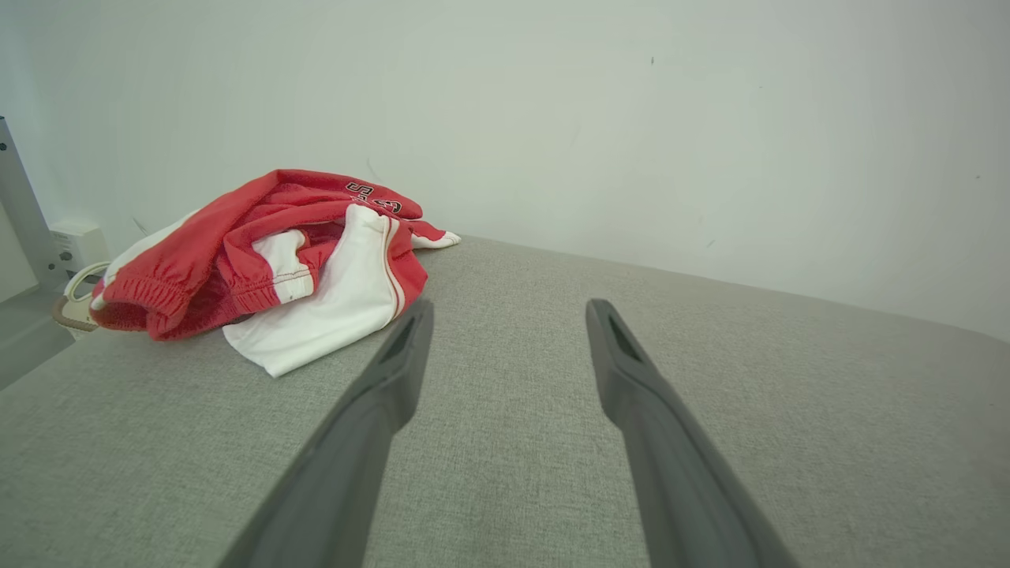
1. Sliding the garment at (310,237) straight sideways out of the frame, which way is the shorter trip, left or right?
Left.
2. Assuming x increases rightward, does the wall socket have a larger x-coordinate than the image's centre pixel?
No.
